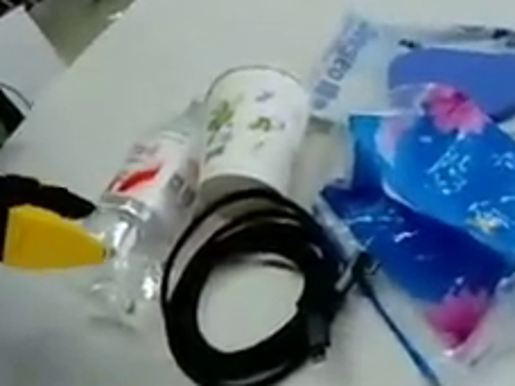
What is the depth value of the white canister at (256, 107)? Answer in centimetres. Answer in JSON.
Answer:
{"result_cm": 27.5}
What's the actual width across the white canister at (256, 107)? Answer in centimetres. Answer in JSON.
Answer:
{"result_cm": 5.6}
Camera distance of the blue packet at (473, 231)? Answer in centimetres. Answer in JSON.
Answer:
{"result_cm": 18.7}
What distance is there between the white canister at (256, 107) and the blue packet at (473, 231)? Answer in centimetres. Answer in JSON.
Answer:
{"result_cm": 14.8}
